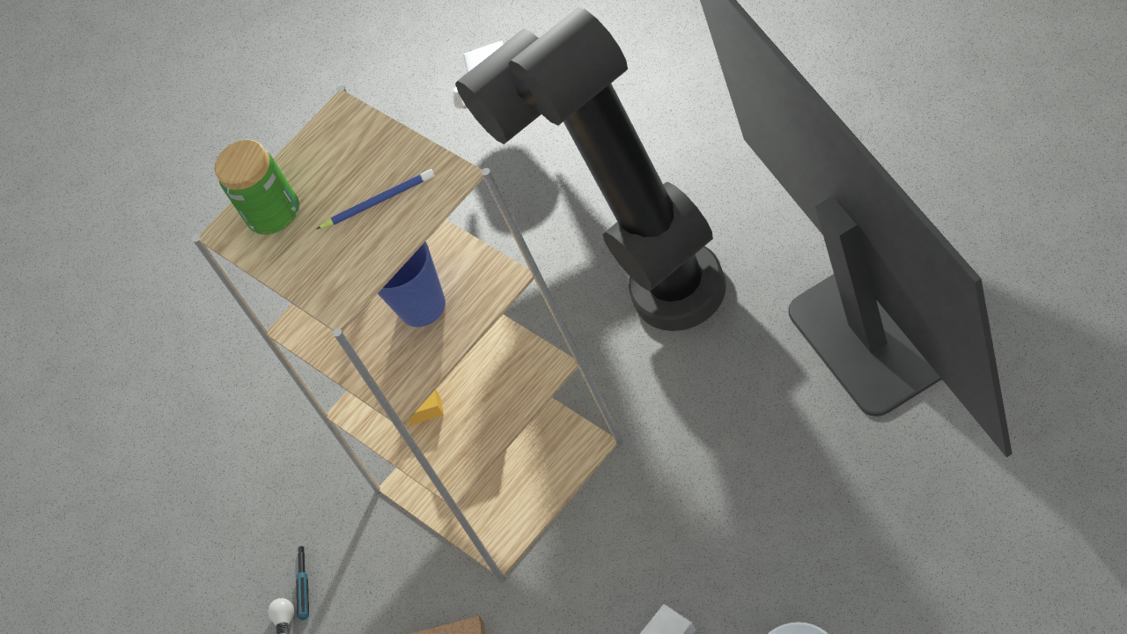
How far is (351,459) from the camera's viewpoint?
2.65 m

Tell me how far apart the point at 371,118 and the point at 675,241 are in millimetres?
516

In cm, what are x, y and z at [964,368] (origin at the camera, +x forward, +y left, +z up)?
(233.2, -46.1, -5.9)

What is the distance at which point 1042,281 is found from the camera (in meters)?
2.63

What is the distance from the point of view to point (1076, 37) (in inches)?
111.38

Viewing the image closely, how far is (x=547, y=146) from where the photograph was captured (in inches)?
117.22

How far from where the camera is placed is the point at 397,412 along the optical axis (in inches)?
90.25

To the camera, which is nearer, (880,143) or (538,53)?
(538,53)

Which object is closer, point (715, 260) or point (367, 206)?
point (367, 206)

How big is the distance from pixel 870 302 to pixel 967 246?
0.22 m

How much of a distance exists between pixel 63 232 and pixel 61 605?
2.141 ft

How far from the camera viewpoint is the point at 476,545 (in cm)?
251.5

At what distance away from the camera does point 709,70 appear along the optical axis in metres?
2.97

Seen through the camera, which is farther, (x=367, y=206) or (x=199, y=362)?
(x=199, y=362)

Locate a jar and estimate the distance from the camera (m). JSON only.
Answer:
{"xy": [256, 187], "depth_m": 2.153}

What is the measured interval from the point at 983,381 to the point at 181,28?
1606mm

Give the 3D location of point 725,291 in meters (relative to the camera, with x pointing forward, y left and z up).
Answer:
(2.747, -0.219, 0.035)

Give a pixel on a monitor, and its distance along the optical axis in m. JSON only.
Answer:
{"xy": [862, 244], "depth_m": 2.452}

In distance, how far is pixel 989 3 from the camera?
2.90 m
